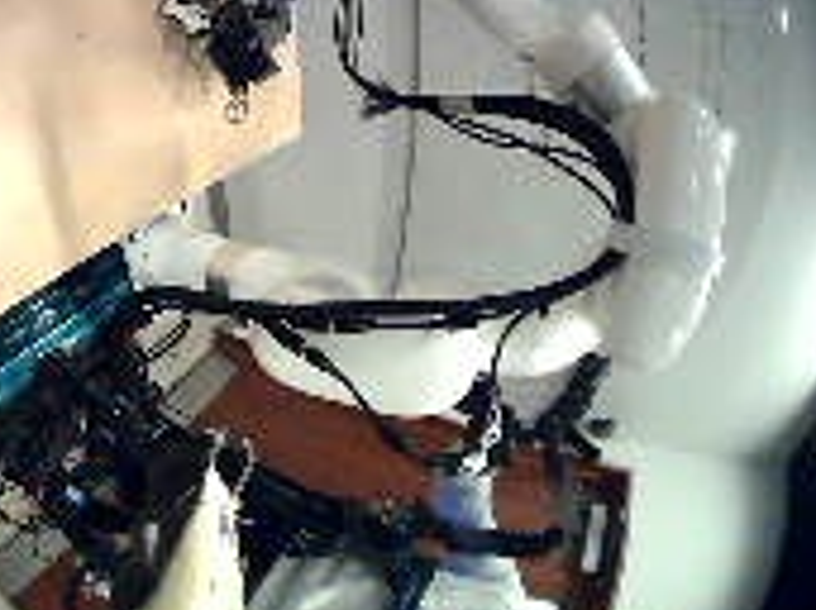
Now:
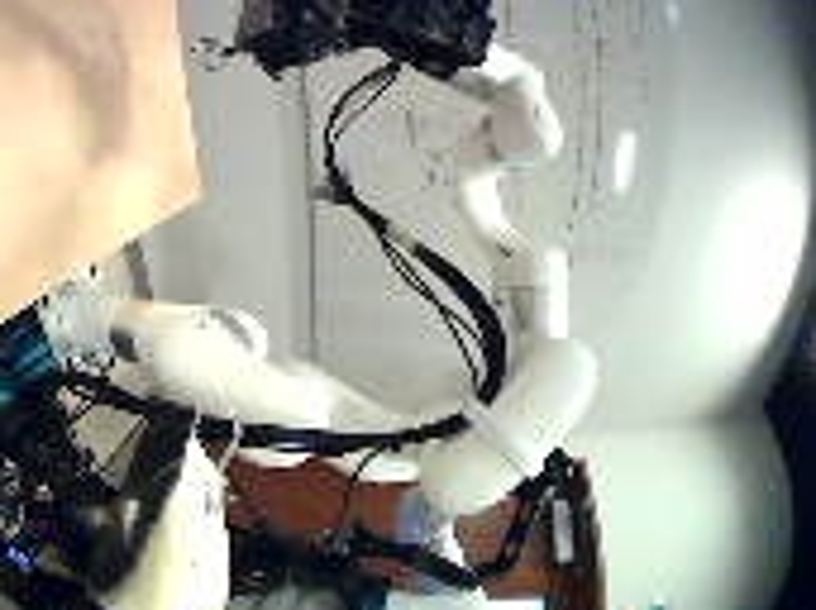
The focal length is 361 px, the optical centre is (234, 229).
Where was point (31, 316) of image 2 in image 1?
[114, 253]
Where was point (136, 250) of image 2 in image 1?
[216, 184]
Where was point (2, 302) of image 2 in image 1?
[85, 237]
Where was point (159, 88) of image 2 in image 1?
hidden
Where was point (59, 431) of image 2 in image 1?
[133, 371]
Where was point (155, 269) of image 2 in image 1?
[234, 205]
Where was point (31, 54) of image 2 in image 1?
out of view
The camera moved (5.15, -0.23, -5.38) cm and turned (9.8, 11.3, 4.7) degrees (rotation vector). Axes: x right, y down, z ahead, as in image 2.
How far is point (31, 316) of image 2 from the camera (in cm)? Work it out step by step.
In image 1: (114, 253)
Lens distortion: too large to triangulate
Depth by eye ~ 48.3 cm
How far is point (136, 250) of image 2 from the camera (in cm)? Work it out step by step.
In image 1: (216, 184)
Lens distortion: small
Without the rotation = (216, 184) rotated by (-9.8, -11.3, -4.7) degrees = (142, 250)
Parallax in x = 142 - 136 = 6 px, too small to triangulate
Depth by eye ~ 159.9 cm
